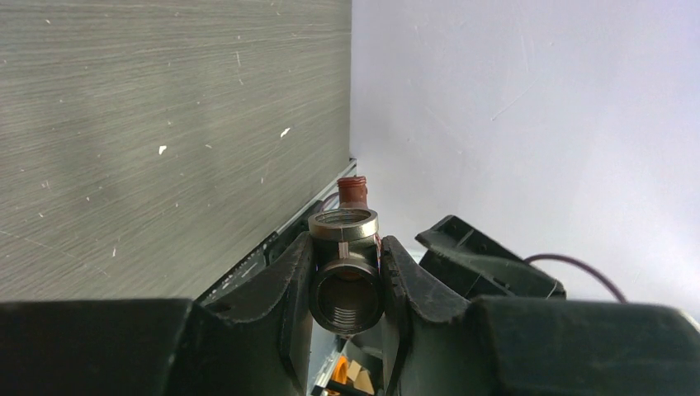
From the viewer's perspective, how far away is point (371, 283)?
11.8cm

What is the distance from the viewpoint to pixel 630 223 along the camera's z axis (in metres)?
0.717

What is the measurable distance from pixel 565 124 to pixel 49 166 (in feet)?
2.546

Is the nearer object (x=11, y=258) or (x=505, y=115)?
(x=11, y=258)

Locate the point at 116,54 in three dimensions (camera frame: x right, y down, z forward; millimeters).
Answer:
(-192, -121, 290)

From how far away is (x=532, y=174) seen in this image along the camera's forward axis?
2.443 ft

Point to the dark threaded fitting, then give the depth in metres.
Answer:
(345, 281), 0.124 metres

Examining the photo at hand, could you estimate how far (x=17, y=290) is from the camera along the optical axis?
254 mm

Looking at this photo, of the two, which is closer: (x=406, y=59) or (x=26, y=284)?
(x=26, y=284)

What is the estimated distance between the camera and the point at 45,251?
26.7 cm

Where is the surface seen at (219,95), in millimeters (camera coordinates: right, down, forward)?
(-150, -121, 410)

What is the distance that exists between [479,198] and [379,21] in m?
0.436

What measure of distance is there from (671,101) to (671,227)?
0.819 ft

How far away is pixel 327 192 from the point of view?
76.3cm

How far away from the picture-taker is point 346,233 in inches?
4.82

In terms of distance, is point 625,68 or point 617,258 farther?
point 617,258

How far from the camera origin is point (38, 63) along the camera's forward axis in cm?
24.2

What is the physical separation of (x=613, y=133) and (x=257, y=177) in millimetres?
652
